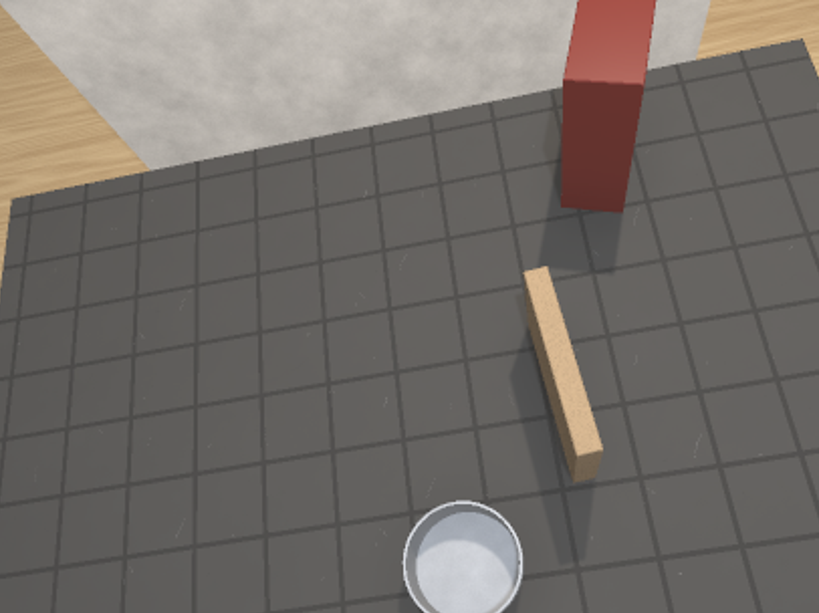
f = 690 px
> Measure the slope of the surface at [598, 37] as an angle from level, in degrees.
0
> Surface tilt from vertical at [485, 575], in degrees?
90
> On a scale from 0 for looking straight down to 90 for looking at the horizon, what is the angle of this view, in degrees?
28
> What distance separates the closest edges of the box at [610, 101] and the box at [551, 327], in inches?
4.0
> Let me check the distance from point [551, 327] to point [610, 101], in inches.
6.0
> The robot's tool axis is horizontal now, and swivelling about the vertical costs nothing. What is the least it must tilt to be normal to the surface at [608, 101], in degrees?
0
